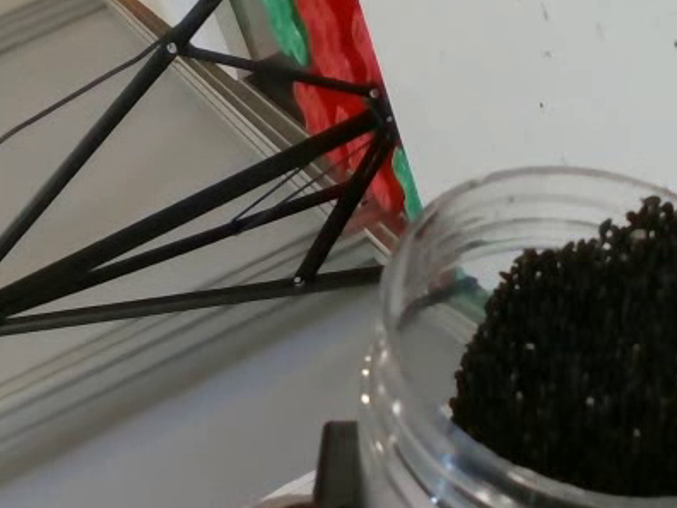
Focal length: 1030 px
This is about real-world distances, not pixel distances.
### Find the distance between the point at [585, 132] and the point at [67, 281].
51.5cm

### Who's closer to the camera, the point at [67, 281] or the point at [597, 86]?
the point at [597, 86]

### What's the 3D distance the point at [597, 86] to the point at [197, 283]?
75.3cm

